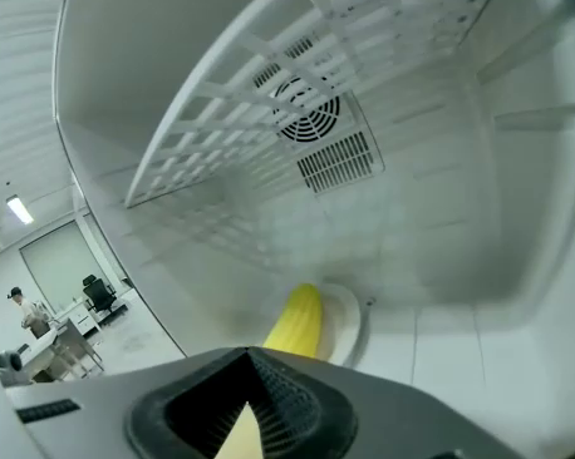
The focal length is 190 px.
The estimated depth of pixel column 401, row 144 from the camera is 190 millimetres.
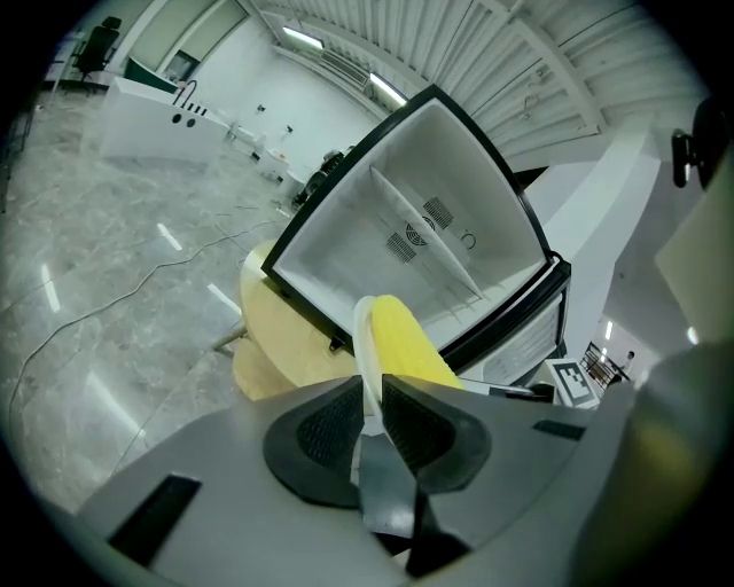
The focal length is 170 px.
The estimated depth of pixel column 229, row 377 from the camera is 655 millimetres.
